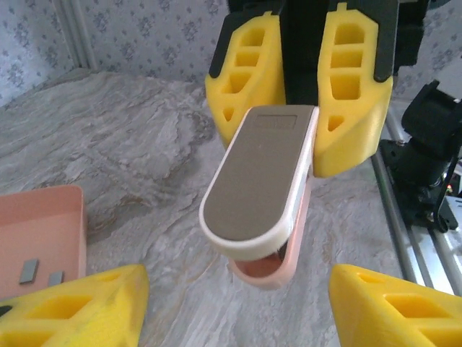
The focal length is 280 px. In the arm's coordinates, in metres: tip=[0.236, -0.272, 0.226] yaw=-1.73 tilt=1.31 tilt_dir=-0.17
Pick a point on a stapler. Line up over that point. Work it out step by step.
Stapler: pixel (258, 185)
Spot straight below the gripper: (238, 280)
Offset right in the picture ~ 0.005 m
Offset up in the picture ~ 0.012 m
Picture right, in the arm's axes = (cos(yaw), sin(yaw)) = (cos(-1.73), sin(-1.73)) = (-0.159, -0.987)
Picture up, in the arm's axes = (-sin(yaw), cos(yaw)) = (0.987, -0.159)
Move = offset right * picture right + offset up * picture up = 0.005 * (-0.159, -0.987) + 0.012 * (0.987, -0.159) = (0.011, -0.007) m
Goal = tip + move = (0.236, -0.272) + (0.011, -0.007) = (0.247, -0.279) m
Length of the move = sqrt(0.011**2 + (-0.007)**2) = 0.013 m
Lined up to begin with (within 0.02 m)? 0.013 < 0.02, so yes
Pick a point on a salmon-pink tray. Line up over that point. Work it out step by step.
Salmon-pink tray: pixel (43, 217)
Spot straight below the gripper: (238, 280)
Offset right in the picture ~ -0.247 m
Offset up in the picture ~ 0.190 m
Picture right, in the arm's axes = (cos(yaw), sin(yaw)) = (cos(-1.73), sin(-1.73)) = (-0.159, -0.987)
Picture up, in the arm's axes = (-sin(yaw), cos(yaw)) = (0.987, -0.159)
Move = offset right * picture right + offset up * picture up = -0.247 * (-0.159, -0.987) + 0.190 * (0.987, -0.159) = (0.227, 0.214) m
Goal = tip + move = (0.236, -0.272) + (0.227, 0.214) = (0.463, -0.058) m
Length of the move = sqrt(0.227**2 + 0.214**2) = 0.312 m
Lined up to begin with (within 0.02 m)? 0.312 >= 0.02, so no
